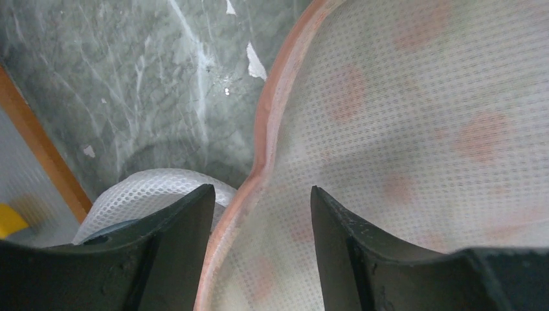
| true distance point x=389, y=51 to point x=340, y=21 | 3.0 cm |
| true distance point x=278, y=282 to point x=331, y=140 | 9.3 cm |
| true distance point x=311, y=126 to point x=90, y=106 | 19.3 cm |
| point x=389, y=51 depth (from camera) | 13.7 cm |
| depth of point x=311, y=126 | 15.1 cm |
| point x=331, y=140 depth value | 15.0 cm |
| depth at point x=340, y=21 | 14.2 cm |
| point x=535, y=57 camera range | 11.7 cm |
